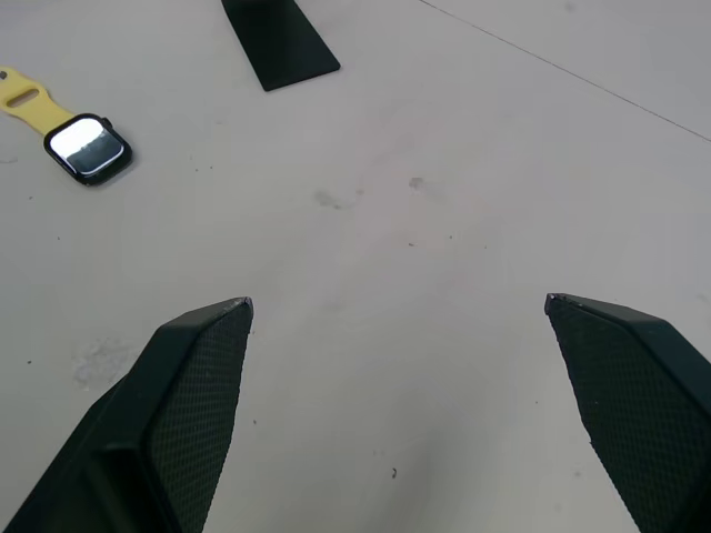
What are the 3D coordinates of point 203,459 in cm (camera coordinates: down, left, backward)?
(3.2, 2.5, -7.1)

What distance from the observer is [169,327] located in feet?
0.245

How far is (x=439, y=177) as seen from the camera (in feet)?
0.813

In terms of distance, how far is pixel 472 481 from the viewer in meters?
0.139

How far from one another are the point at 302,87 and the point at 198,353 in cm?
24.9

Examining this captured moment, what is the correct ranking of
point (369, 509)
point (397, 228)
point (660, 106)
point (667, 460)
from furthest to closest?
1. point (660, 106)
2. point (397, 228)
3. point (369, 509)
4. point (667, 460)

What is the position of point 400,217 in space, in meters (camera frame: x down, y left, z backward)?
(-0.025, -0.024, -0.233)

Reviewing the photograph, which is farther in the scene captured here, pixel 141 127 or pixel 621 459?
pixel 141 127

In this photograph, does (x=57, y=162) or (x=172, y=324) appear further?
(x=57, y=162)

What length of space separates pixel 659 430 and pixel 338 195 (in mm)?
193

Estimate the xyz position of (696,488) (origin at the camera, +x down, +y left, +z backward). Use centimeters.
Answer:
(3.1, -4.7, -6.0)

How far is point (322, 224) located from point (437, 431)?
120mm

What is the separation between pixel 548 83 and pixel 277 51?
0.602 feet

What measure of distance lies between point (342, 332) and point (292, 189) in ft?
0.297

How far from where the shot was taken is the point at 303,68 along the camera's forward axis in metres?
0.289

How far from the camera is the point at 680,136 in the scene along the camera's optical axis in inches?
10.59

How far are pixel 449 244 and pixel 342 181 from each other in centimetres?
6.9

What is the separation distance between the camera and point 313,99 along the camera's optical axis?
27.7 centimetres

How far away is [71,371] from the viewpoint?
0.191 m

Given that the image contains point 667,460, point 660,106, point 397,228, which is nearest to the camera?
point 667,460

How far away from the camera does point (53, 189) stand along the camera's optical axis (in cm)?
23.9

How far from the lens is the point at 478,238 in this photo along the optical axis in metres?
0.226
